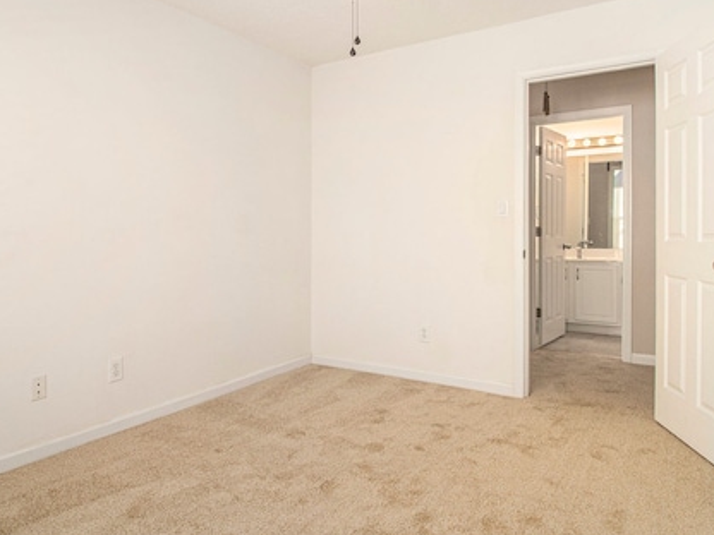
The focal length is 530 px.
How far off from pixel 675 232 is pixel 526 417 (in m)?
1.31

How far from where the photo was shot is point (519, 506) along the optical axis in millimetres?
2196

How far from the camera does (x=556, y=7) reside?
3356mm

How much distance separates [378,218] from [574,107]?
2070 millimetres

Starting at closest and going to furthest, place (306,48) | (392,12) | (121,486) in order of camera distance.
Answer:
(121,486)
(392,12)
(306,48)

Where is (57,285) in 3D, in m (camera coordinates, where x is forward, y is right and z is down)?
(2.63, -1.52, 0.09)

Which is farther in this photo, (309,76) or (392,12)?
(309,76)

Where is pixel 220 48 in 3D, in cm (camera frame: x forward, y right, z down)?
(354, -93, -149)

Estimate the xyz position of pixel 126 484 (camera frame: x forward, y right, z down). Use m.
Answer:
(2.32, -1.02, 0.95)

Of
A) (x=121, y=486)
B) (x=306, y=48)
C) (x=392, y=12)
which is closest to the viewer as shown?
(x=121, y=486)

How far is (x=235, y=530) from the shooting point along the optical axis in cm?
197

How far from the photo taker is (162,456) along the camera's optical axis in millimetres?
2611

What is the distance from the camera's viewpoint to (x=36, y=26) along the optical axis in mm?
2496

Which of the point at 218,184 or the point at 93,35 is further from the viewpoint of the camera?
the point at 218,184

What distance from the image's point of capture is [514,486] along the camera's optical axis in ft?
7.78

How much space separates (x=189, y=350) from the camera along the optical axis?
11.1 feet

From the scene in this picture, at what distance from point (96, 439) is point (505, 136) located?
10.2 feet

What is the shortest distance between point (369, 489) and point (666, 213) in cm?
216

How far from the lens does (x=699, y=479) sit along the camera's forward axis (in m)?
2.46

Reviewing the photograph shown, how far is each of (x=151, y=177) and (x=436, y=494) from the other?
230 centimetres

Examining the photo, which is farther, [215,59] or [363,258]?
[363,258]

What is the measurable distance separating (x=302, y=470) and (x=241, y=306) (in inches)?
62.1

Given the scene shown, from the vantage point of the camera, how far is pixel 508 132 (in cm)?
365
